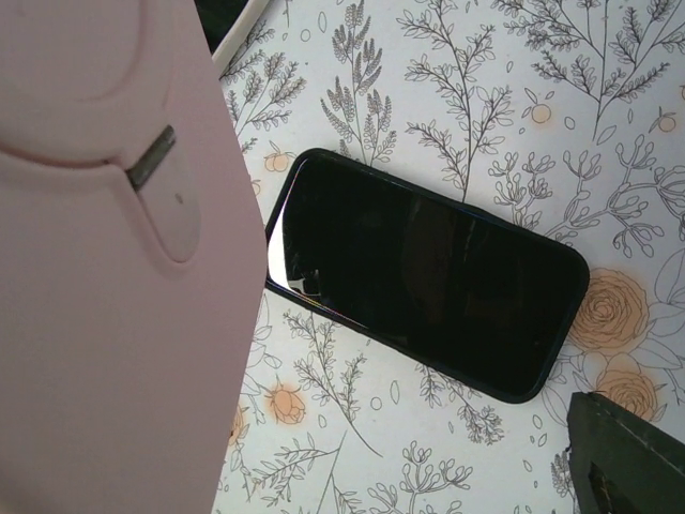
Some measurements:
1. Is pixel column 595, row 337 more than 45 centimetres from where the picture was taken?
Nope.
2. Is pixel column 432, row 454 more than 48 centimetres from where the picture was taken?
Nope.
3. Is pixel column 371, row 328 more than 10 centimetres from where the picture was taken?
Yep.
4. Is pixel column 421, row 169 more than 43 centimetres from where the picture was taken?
Nope.
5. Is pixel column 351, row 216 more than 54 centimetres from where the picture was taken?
Nope.
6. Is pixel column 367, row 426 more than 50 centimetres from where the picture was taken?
Nope.
